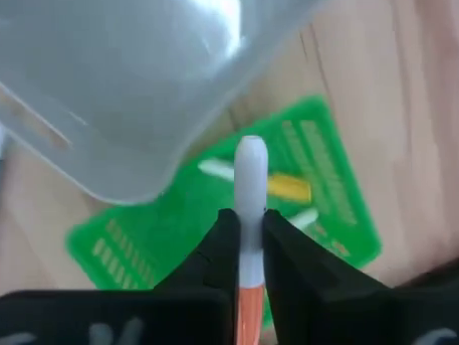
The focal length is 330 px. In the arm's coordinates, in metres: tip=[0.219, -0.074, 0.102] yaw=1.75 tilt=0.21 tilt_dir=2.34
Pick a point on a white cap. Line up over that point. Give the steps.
White cap: pixel (249, 200)
Spot straight below the gripper: (205, 152)
Error right in the picture ≈ -0.003 m
Error up in the picture ≈ 0.011 m (as if seen from straight overhead; perspective puts the point's pixel below the landing spot)
Picture right, in the arm's axes = (cos(yaw), sin(yaw)) = (cos(1.75), sin(1.75)) = (-0.178, 0.984)
Picture up, in the arm's axes = (-sin(yaw), cos(yaw)) = (-0.984, -0.178)
Move = error right * picture right + error up * picture up = -0.003 * (-0.178, 0.984) + 0.011 * (-0.984, -0.178) = (-0.010, -0.005) m
Goal = tip + move = (0.219, -0.074) + (-0.010, -0.005) = (0.209, -0.079) m
Length of the move = sqrt((-0.010)^2 + (-0.005)^2) = 0.011 m
Lined up before moving (within 0.02 m)? 0.011 < 0.02, so yes
